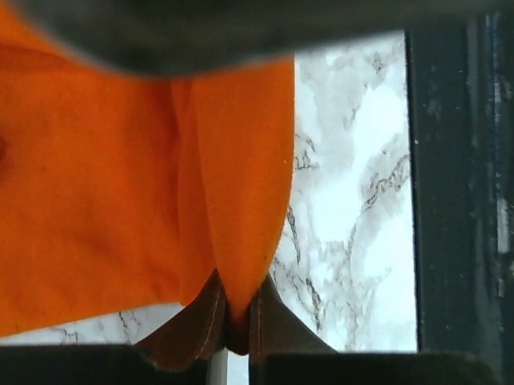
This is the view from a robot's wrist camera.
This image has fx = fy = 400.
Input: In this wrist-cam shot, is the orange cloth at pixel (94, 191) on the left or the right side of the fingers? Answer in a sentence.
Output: With the gripper as reference, the orange cloth at pixel (94, 191) sits to the left.
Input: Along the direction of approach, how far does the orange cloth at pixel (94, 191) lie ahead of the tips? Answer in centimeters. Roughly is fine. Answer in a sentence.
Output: For the fingertips to be even with the orange cloth at pixel (94, 191), the arm must advance 4 cm.
